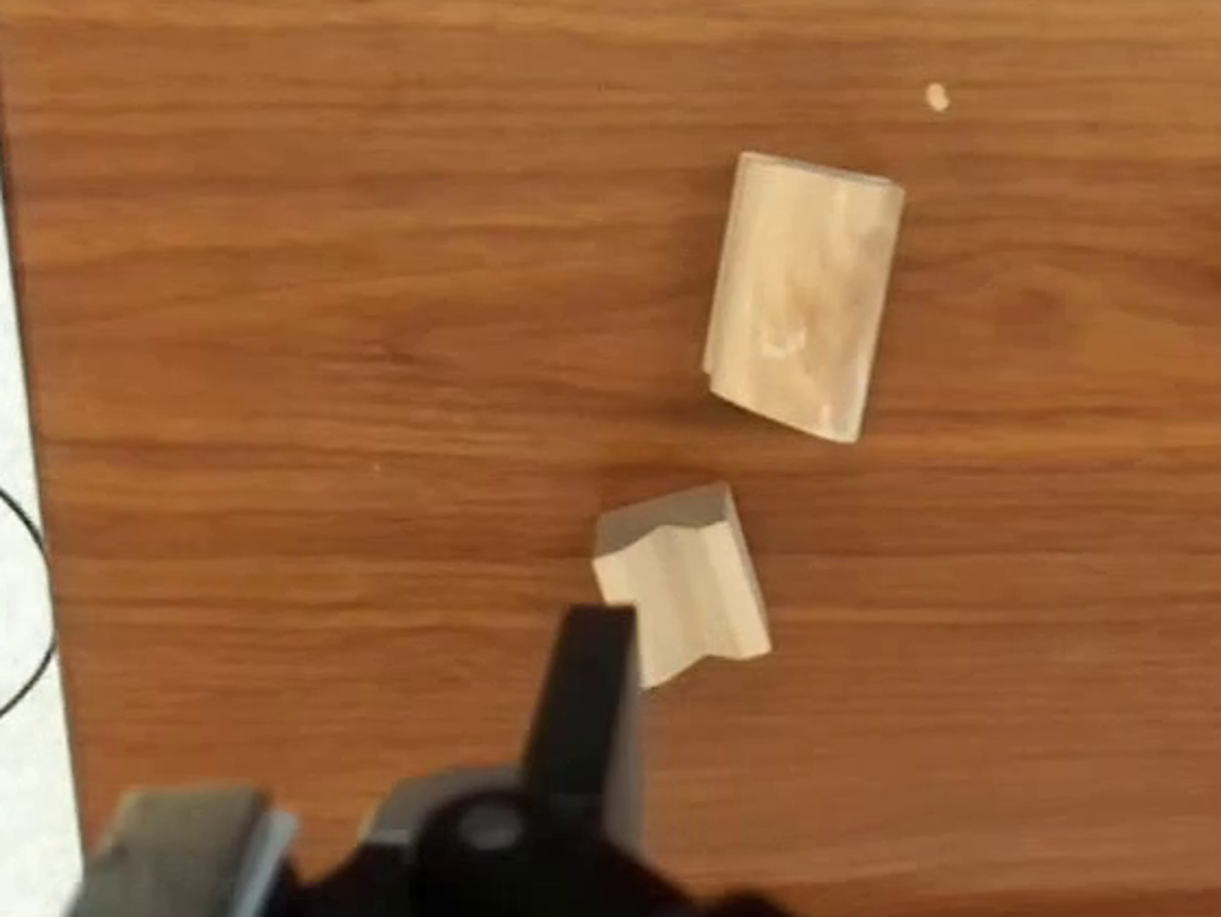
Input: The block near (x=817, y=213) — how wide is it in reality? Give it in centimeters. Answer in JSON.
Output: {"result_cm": 3.3}
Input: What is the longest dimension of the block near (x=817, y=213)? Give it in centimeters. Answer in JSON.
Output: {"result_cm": 4.9}
